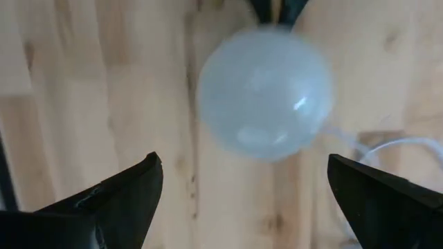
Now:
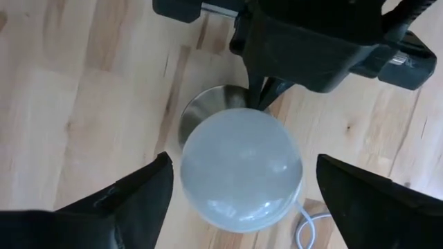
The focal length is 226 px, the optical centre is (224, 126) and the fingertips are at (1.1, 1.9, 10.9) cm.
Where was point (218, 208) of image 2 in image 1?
[246, 140]
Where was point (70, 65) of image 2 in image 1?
[94, 69]
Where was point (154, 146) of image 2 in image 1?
[188, 123]
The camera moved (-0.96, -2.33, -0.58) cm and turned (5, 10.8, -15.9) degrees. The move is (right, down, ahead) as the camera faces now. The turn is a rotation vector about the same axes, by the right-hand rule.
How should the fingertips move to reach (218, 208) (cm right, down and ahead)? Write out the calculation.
Same point in image 1: (246, 140)
Lens distortion: small
Without the rotation = (246, 140) rotated by (-5, -10.8, 15.9) degrees = (196, 159)
Parallax in y = 159 - 208 = -49 px
Pixels from centre = 159 - 126 = 33 px
Depth = (focal length * move down - pixels from centre * move ahead) / parallax = (226 * (-2.33) - 33 * (-0.58)) / (-49) = (-526.58 - (-19.14)) / (-49) = -507.44 / (-49) = 10.4 cm
Right of the camera = (x - centre x) * depth / focal length = (218 - 224) * 10.4 / 226 = -0.3 cm
Down from the camera = (y - centre y) * depth / focal length = (208 - 126) * 10.4 / 226 = 3.8 cm
Offset = (right, down, depth) - fingertips = (-0.3, 3.8, 10.4) - (1.1, 1.9, 10.9) = (-1.4, 1.9, -0.5) cm
Is that point where the fingertips would close? maybe
